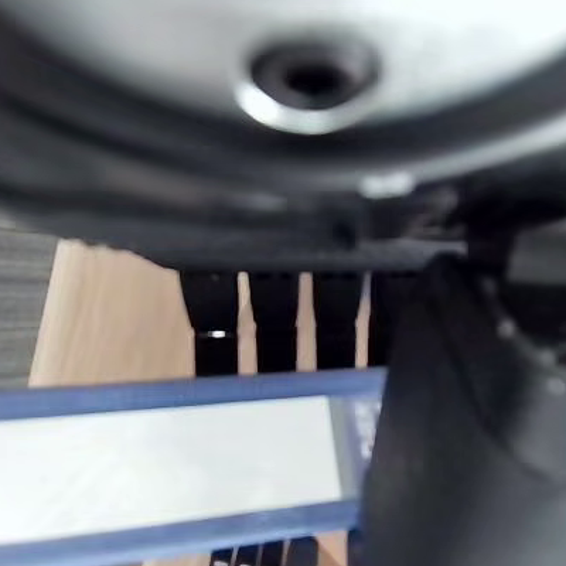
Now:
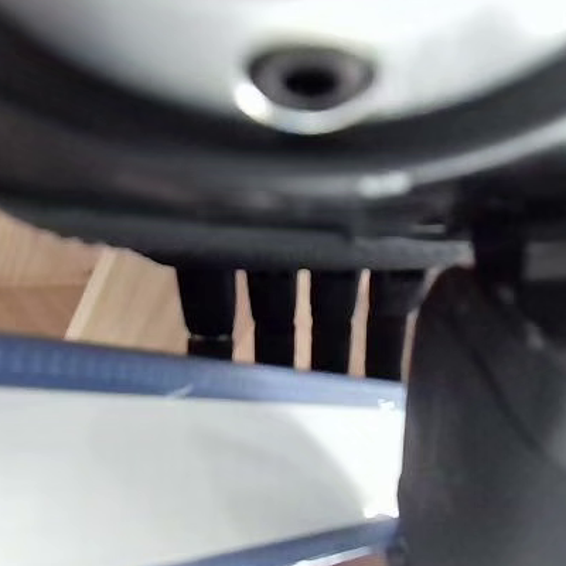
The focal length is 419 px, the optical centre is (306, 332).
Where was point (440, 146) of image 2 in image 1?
on the gripper
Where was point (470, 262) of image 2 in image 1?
on the gripper
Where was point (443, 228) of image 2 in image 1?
on the gripper
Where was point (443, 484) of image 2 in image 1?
on the gripper
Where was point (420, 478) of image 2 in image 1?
on the gripper
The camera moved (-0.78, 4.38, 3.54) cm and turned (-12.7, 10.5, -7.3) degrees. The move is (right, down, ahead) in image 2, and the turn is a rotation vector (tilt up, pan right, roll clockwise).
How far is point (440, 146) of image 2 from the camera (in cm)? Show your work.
Same point in image 1: it moves with the camera, so can't triangulate
Depth ≈ 4.6 cm
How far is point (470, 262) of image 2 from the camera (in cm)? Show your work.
Same point in image 1: it moves with the camera, so can't triangulate
Depth ≈ 5.5 cm
